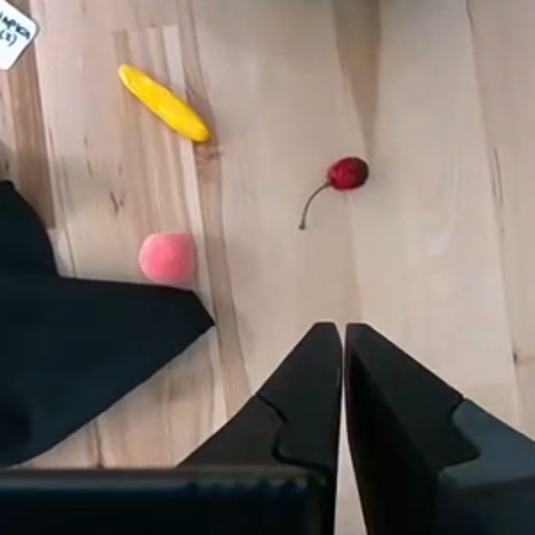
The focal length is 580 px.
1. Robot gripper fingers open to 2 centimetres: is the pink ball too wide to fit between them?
yep
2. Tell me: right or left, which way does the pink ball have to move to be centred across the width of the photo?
right
